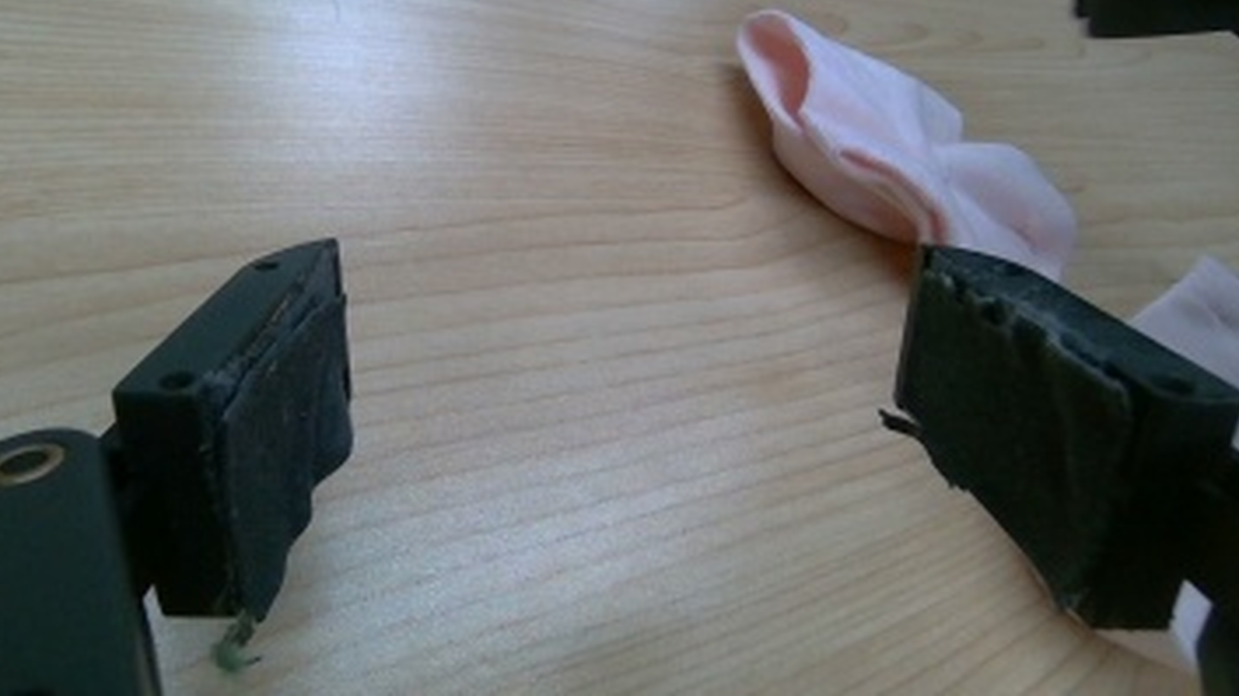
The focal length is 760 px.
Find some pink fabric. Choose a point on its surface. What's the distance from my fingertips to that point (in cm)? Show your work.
Where the fingertips would meet: pixel (614, 327), depth ≈ 11.4 cm
Pink fabric: pixel (929, 187), depth ≈ 18.9 cm
Forward = object depth − fingertip depth = 18.9 − 11.4 = 7.5 cm
Right of the fingertips ≈ 8.5 cm
Down from the fingertips ≈ -3.0 cm
Distance = √(forward² + right² + down²) = √(7.5² + 8.5² + (-3.0)²) = 11.7 cm
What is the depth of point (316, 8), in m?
0.193
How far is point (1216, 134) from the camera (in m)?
0.353
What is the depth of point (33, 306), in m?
0.119
